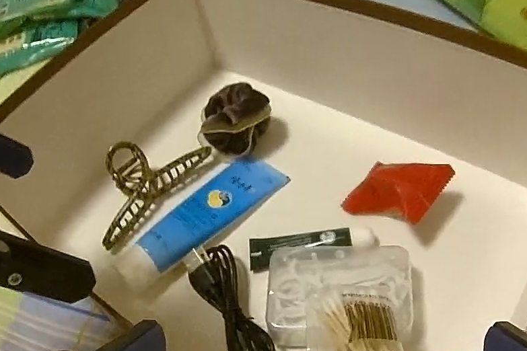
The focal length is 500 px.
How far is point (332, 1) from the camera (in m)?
0.321
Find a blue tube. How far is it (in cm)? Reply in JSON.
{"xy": [199, 222], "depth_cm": 33.5}
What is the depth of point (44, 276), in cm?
15.7
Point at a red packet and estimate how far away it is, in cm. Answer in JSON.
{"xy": [401, 188], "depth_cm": 31.6}
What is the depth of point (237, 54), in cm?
42.4
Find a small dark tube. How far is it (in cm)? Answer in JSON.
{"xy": [303, 242], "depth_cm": 32.6}
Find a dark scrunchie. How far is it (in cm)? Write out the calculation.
Pixel: (236, 121)
Edge pixels: (217, 150), (252, 87)
Apparent size = sqrt((252 - 217)^2 + (150 - 87)^2) = 72 px
Physical size ≈ 5.6 cm
Depth = focal length * physical size / apparent size = 500 * 5.6 / 72 = 38.9 cm
